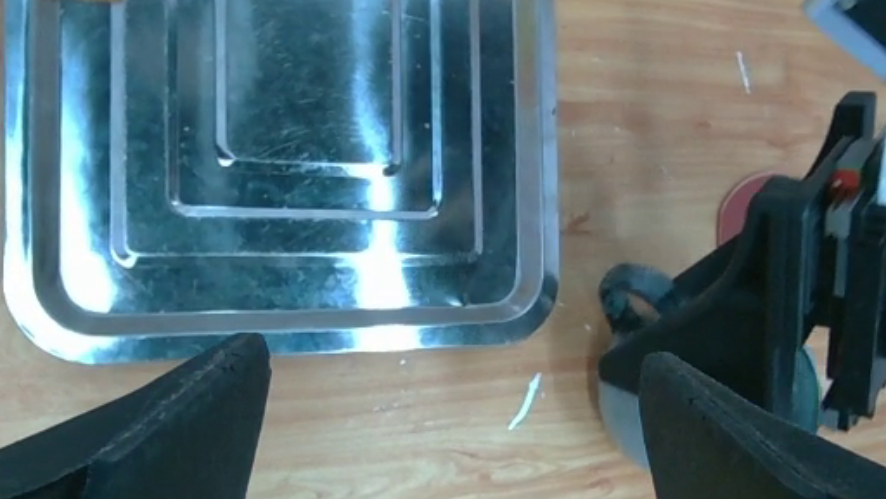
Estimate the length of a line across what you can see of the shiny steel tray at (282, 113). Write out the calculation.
Actual size ≈ 25.9 cm
Edge pixels: (6, 103), (554, 103)
Apparent size = 554 - 6 = 548 px
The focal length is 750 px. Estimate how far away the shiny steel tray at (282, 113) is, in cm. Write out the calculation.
Distance = focal length × actual size / apparent size = 750 × 25.9 / 548 = 35.4 cm
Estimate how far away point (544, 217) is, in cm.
40.1
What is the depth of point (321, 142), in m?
0.363
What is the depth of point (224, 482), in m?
0.123
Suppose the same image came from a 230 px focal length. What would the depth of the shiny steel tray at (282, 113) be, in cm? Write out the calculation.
Distance = focal length × actual size / apparent size = 230 × 25.9 / 548 = 10.9 cm
